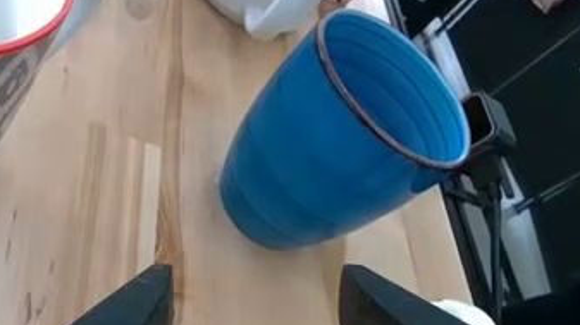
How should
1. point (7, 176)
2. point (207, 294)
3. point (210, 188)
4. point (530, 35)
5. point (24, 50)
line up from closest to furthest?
point (24, 50) < point (7, 176) < point (207, 294) < point (210, 188) < point (530, 35)

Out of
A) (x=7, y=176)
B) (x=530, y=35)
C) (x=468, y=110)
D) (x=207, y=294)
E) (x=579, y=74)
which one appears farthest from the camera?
(x=530, y=35)

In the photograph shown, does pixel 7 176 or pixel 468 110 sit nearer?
pixel 7 176

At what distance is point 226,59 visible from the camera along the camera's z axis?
36.9 centimetres

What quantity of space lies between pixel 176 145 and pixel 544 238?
2115 mm

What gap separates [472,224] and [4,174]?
330 millimetres

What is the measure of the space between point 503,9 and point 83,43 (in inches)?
102.40

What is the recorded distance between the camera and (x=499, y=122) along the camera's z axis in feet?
1.40

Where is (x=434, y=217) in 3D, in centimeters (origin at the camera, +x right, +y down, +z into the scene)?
(10.1, 4.0, 41.2)

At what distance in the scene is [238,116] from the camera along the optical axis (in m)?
0.34

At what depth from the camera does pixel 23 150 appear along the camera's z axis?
238 mm

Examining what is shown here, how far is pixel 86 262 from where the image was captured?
0.23m

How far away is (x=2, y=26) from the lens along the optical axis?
169 millimetres

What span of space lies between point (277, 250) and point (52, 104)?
0.451 ft

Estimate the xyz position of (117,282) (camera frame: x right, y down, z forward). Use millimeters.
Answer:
(-74, 52, 230)

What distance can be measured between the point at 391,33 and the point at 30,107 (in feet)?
0.57

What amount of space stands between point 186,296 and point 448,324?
0.605 feet

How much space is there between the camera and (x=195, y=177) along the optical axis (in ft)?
0.96

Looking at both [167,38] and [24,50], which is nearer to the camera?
[24,50]

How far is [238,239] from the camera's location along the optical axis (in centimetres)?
28.7

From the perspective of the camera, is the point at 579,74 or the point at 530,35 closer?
the point at 579,74

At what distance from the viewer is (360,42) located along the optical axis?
0.896 feet

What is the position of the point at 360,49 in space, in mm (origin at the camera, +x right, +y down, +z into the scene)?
(32, -54, 276)
